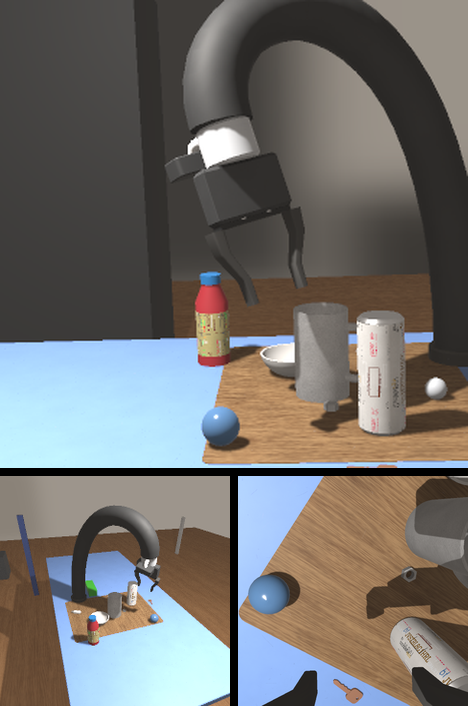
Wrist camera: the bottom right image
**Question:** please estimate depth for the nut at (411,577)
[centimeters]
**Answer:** Roughly 32 centimeters.

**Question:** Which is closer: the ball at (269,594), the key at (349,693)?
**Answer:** The ball.

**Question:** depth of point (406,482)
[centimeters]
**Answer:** Roughly 29 centimeters.

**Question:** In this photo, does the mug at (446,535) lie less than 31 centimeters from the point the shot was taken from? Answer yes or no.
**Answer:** Yes.

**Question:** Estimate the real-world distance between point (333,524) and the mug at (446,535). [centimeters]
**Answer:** Roughly 13 centimeters.

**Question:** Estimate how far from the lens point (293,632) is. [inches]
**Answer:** Roughly 12 inches.

